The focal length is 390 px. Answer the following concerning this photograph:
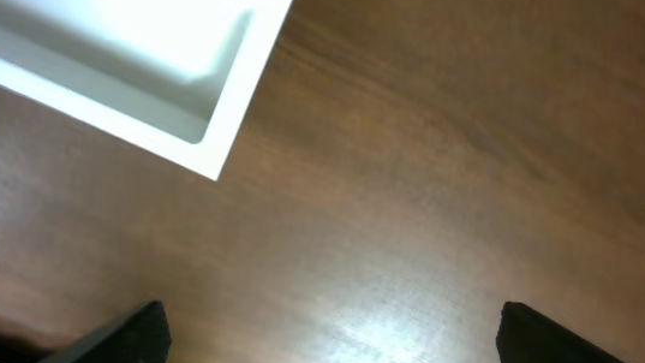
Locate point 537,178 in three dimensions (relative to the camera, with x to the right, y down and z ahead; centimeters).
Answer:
(16.9, -0.2, 30.1)

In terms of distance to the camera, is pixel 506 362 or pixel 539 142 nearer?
pixel 506 362

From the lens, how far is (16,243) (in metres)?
0.322

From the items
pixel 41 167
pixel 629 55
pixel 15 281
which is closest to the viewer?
pixel 629 55

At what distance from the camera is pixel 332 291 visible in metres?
0.325

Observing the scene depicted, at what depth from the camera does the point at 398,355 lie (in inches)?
13.24

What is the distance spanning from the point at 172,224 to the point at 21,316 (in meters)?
0.161

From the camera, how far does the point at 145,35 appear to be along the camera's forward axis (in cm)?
28.2

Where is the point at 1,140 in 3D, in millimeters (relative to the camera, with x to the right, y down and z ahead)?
(-249, -32, 304)

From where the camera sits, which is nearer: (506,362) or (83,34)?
(506,362)

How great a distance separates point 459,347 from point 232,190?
23.4cm

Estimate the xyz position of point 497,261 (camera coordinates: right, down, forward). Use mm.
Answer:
(144, 65, 316)

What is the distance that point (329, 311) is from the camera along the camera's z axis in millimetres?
329

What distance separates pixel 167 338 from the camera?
9.6cm

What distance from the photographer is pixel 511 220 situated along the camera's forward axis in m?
0.309

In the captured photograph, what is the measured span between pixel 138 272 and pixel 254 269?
0.096 meters

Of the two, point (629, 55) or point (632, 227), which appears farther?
point (632, 227)

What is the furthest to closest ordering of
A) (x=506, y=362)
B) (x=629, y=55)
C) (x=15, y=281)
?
(x=15, y=281)
(x=629, y=55)
(x=506, y=362)

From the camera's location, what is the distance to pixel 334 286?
32.4 cm

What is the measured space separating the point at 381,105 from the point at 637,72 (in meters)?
0.192

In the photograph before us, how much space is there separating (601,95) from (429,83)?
13.1cm

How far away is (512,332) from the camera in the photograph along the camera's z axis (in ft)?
0.287

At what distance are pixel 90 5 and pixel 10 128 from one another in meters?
0.115
